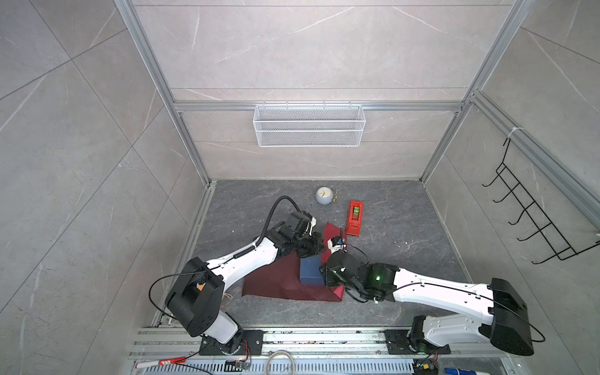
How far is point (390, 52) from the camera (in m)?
0.797
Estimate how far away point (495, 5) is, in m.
0.703
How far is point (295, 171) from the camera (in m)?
1.219
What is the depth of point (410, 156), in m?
1.154
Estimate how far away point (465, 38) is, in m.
0.769
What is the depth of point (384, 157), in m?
1.156
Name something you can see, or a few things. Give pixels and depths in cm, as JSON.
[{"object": "coiled grey cable", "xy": [267, 368], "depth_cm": 70.8}, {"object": "black wire hook rack", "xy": [561, 250], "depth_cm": 59.8}, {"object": "small round white clock", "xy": [323, 196], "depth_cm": 111.0}, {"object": "white wire mesh basket", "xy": [271, 129], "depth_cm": 95.2}]
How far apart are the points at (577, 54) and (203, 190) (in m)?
1.456
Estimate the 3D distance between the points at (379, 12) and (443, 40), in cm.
25.1
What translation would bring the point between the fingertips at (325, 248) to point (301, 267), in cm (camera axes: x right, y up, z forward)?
-8.8, -7.4, 1.2
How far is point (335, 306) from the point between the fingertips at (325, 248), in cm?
21.2
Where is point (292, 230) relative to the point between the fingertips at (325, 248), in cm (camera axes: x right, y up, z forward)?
-11.0, 8.8, -17.0
